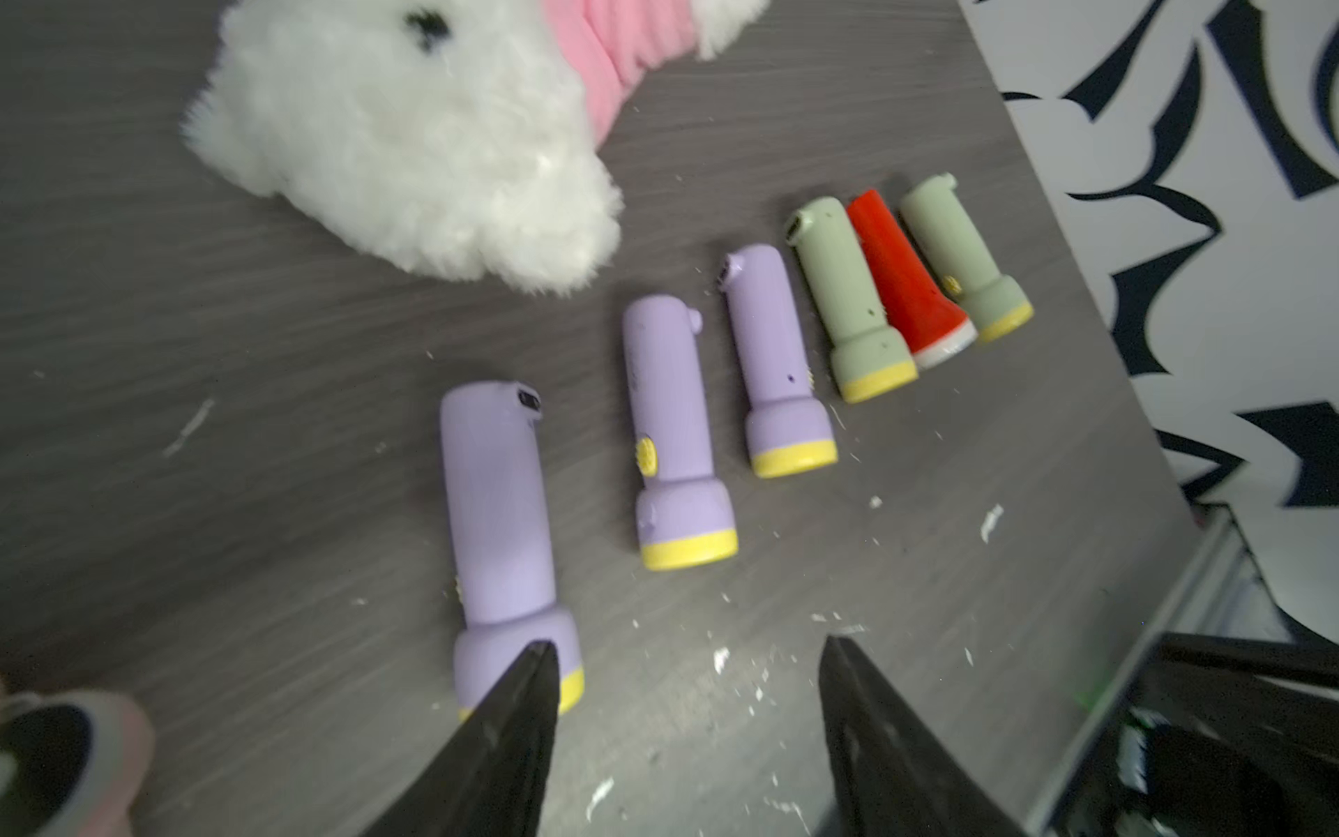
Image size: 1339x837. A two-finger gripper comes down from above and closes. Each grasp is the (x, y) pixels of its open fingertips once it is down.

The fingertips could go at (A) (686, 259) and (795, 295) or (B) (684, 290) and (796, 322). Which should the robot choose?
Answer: B

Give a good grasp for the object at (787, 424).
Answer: [[704, 393], [812, 371]]

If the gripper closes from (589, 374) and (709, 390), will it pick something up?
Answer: Yes

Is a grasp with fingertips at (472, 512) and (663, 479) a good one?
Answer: No

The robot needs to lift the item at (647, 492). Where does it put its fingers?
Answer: [[596, 423], [711, 416]]

